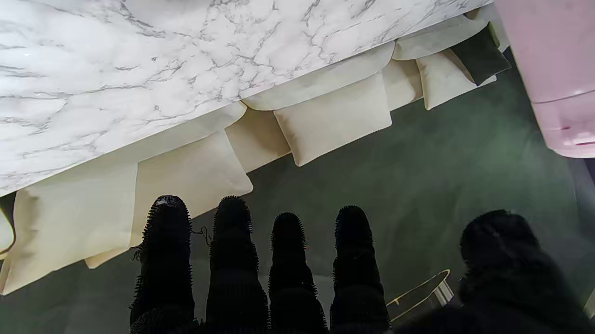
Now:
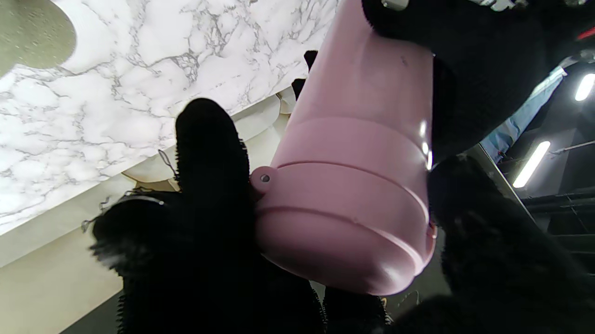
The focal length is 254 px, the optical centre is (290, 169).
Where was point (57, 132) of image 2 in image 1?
[244, 48]
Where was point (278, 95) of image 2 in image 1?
[394, 37]
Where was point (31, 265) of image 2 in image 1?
[162, 164]
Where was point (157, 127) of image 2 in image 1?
[303, 56]
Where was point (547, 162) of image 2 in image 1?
out of view
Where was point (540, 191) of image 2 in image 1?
out of view
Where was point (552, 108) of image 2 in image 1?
out of view
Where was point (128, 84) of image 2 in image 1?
[320, 5]
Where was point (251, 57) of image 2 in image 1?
out of view
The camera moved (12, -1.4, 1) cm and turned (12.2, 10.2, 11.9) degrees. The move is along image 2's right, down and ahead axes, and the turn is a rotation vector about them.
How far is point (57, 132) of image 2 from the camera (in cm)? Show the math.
Match in image 1: (244, 48)
Lens distortion: small
Without the rotation = (244, 48) rotated by (-12.2, -10.2, -11.9) degrees = (182, 120)
Parallax in x = 182 - 57 = 125 px
Pixels from centre = 182 - 290 = -108 px
Depth = (focal length * move right - pixels from centre * move ahead) / parallax = (254 * 12 - (-108) * 1) / 125 = (3048 - (-108)) / 125 = 3156 / 125 = 25.2 cm
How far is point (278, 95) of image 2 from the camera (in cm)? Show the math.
Match in image 1: (394, 37)
Lens distortion: small
Without the rotation = (394, 37) rotated by (-12.2, -10.2, -11.9) degrees = (318, 92)
Parallax in x = 318 - 278 = 40 px
Pixels from centre = 318 - 290 = 28 px
Depth = (focal length * move right - pixels from centre * move ahead) / parallax = (254 * 12 - 28 * 1) / 40 = (3048 - 28) / 40 = 3020 / 40 = 75.5 cm
